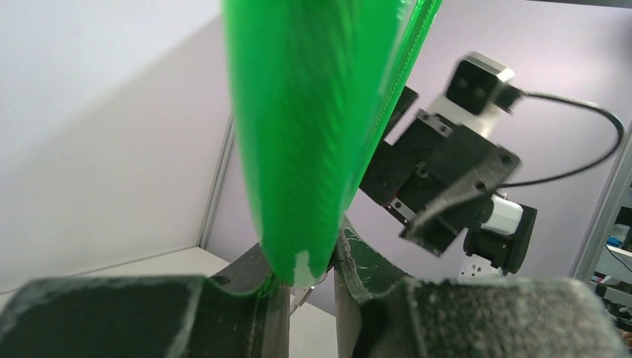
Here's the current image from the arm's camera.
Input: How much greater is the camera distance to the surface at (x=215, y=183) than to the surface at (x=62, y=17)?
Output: Around 52.1 cm, I think.
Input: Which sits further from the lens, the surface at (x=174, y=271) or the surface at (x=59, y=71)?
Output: The surface at (x=174, y=271) is the farther one.
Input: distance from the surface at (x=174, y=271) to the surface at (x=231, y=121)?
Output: ~50.0 cm
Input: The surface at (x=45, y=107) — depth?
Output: Looks like 59.3 cm.
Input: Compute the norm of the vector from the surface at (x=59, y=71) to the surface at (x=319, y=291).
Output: About 81.1 cm.
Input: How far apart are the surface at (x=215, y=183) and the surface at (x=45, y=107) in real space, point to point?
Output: Approximately 54.6 cm.
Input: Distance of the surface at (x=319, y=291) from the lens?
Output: Approximately 95.8 cm.
